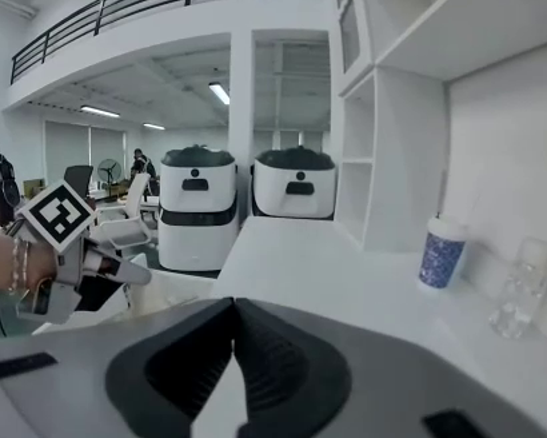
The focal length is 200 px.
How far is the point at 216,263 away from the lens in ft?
4.463

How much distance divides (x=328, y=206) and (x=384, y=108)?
0.827 meters

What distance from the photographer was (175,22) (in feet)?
4.695

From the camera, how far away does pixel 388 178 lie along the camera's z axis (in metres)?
0.505

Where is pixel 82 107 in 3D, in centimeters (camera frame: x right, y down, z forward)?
(-436.8, -254.4, 290.4)

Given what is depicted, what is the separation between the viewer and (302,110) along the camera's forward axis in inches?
174.65

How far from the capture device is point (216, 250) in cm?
133.8

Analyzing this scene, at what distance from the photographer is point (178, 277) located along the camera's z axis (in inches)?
17.76

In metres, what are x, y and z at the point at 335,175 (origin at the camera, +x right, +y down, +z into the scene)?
(0.442, -0.299, 1.386)

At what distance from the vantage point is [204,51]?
6.913 feet

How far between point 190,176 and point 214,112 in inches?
158.39

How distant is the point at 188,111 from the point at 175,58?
2117 millimetres

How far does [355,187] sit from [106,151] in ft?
21.692

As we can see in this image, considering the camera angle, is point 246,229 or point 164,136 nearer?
point 246,229

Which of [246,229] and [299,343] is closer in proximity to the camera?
[299,343]

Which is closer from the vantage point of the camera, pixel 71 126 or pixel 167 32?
pixel 167 32

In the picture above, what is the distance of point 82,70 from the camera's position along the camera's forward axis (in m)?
1.544

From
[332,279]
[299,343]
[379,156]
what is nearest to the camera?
[299,343]

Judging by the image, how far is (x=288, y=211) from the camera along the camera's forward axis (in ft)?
3.992

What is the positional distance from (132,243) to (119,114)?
4585mm

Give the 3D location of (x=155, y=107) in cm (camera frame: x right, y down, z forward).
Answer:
(-283.9, -273.3, 389.3)

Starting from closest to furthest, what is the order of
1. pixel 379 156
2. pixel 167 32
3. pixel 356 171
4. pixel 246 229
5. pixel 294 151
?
1. pixel 379 156
2. pixel 246 229
3. pixel 356 171
4. pixel 294 151
5. pixel 167 32

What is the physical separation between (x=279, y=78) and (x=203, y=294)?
355.2 cm
